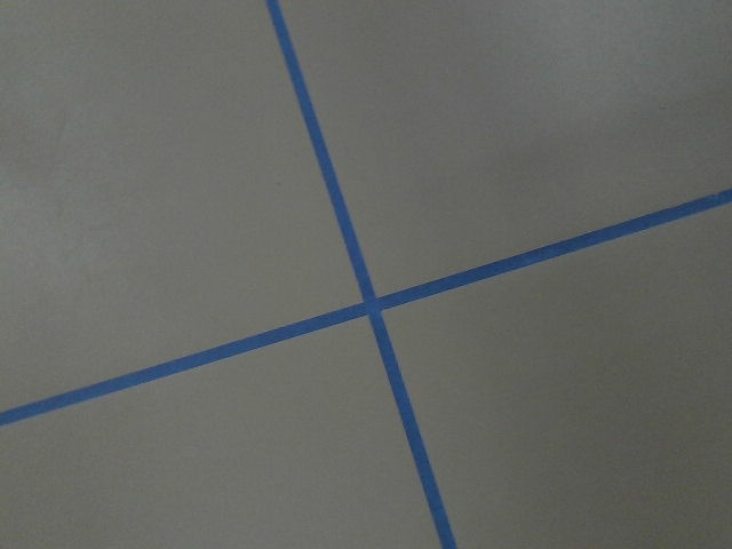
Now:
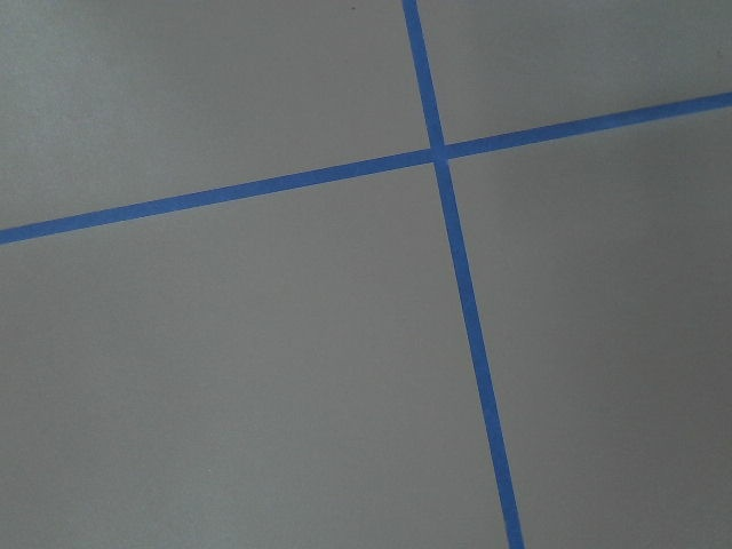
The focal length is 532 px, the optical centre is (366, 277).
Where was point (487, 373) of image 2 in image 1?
[442, 519]
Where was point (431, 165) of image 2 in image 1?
[366, 317]
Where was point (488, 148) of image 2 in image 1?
[418, 296]
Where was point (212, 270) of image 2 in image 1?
[168, 441]
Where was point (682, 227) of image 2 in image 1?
[612, 352]
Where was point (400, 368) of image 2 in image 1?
[357, 522]
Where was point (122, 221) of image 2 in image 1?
[82, 401]
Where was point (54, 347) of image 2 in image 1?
[23, 531]
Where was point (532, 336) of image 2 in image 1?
[482, 476]
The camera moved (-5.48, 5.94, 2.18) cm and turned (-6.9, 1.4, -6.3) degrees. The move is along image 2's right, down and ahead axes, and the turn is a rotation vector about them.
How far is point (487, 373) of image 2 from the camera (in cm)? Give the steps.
In image 1: (442, 519)
Lens distortion: small
Without the rotation = (442, 519) rotated by (6.9, -1.4, 6.3) degrees = (403, 451)
Disparity in x = 403 − 487 = -84 px
Pixels from centre = 403 − 366 = 37 px
Depth = (focal length × move right − pixels from centre × move ahead) ÷ disparity = (532 × (-5.48) − 37 × 2.18) ÷ (-84) = (-2915.36 − 80.66) ÷ (-84) = -2996.02 ÷ (-84) = 35.7 cm
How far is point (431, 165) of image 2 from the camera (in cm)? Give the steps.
In image 1: (366, 317)
Lens distortion: small
Without the rotation = (366, 317) rotated by (6.9, -1.4, 6.3) degrees = (352, 252)
Disparity in y = 252 − 165 = 87 px
Pixels from centre = 252 − 277 = -25 px
Depth = (focal length × move down − pixels from centre × move ahead) ÷ disparity = (532 × 5.94 − (-25) × 2.18) ÷ 87 = (3160.08 − (-54.5)) ÷ 87 = 3214.58 ÷ 87 = 36.9 cm
